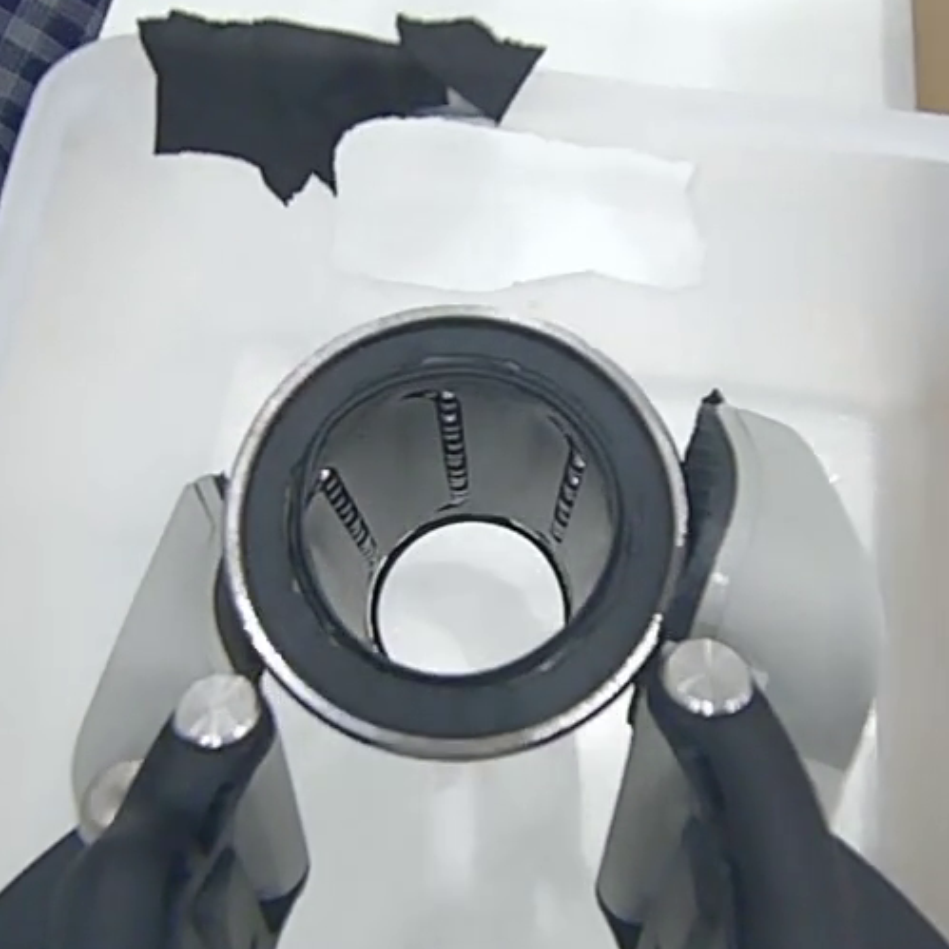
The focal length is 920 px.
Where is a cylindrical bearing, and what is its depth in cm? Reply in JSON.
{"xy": [335, 442], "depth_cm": 11.1}
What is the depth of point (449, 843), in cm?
20.6
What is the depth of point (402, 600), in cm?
22.2
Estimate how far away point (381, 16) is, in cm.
27.6
